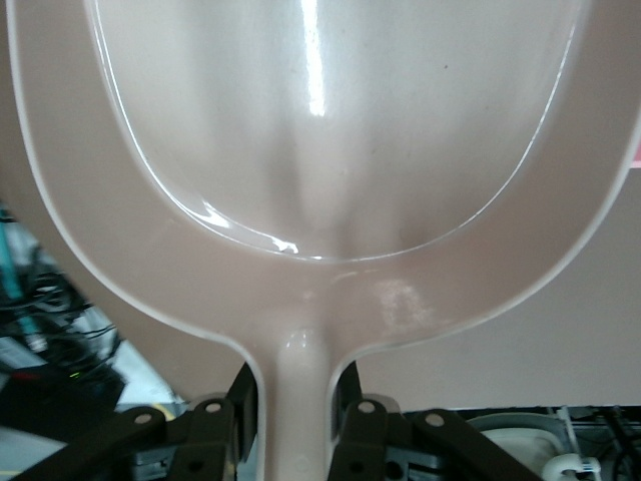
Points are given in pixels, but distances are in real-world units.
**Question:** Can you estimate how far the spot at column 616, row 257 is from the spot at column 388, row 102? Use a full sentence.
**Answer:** Taking depth into account, the spot at column 388, row 102 and the spot at column 616, row 257 are 34.2 cm apart.

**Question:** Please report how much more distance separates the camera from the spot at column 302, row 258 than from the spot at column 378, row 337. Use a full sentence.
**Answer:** Relative to the camera, the spot at column 302, row 258 is deeper than the spot at column 378, row 337 by 4.7 cm.

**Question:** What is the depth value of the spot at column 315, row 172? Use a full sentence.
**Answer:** The z-distance from the camera to the spot at column 315, row 172 is 18.8 cm.

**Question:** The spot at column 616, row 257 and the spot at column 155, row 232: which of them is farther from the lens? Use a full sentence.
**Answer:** Comparing how far the spot at column 616, row 257 and the spot at column 155, row 232 are from the camera, the farther is the spot at column 616, row 257.

